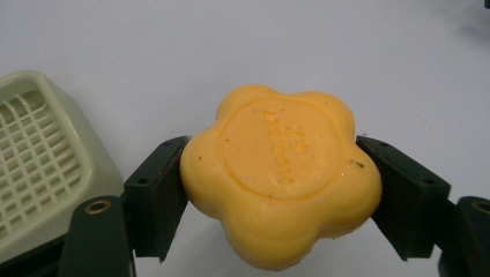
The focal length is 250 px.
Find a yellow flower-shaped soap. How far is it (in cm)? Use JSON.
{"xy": [281, 177], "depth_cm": 6.7}
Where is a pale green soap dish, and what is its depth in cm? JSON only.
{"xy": [58, 170], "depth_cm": 16.0}
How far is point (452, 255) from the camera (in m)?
0.063
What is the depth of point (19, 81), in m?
0.178
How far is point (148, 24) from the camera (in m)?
0.246
